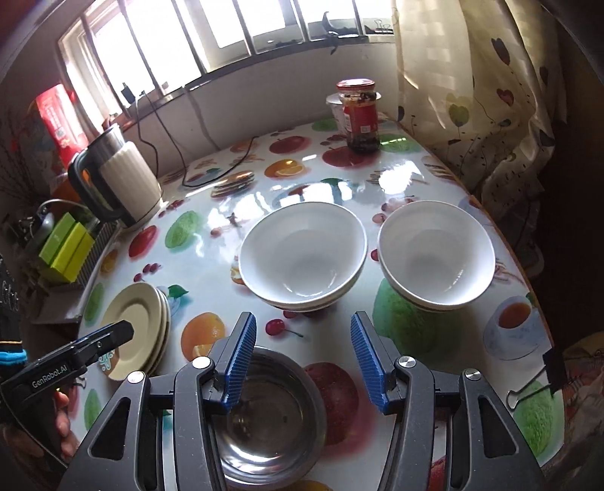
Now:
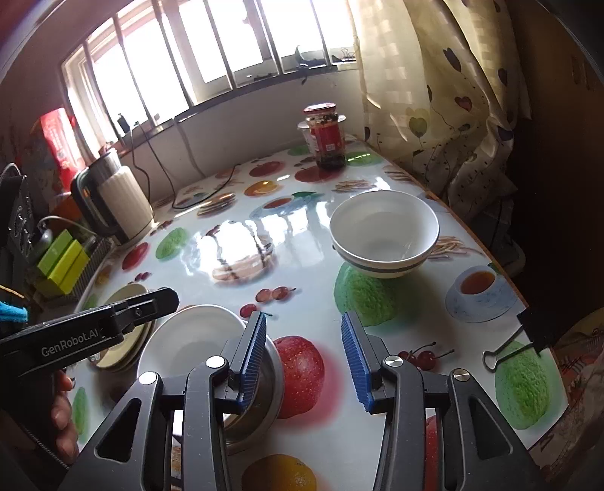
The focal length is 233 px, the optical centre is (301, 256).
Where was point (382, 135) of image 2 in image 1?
[418, 117]
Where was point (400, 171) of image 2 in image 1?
[440, 165]
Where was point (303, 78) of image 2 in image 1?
[332, 47]
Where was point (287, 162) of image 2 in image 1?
[312, 139]
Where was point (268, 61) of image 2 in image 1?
[292, 26]
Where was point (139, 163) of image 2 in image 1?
[146, 135]
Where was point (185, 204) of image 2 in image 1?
[198, 181]
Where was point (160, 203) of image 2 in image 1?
[169, 177]
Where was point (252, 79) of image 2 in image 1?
[273, 45]
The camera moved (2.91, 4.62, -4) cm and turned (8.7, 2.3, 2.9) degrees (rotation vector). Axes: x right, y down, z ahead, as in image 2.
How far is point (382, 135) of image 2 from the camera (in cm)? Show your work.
In image 1: (418, 117)
Lens distortion: too large to triangulate
Estimated depth: about 52.0 cm
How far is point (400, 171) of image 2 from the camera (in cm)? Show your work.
In image 1: (440, 165)
Lens distortion: too large to triangulate
Estimated depth: about 39.4 cm
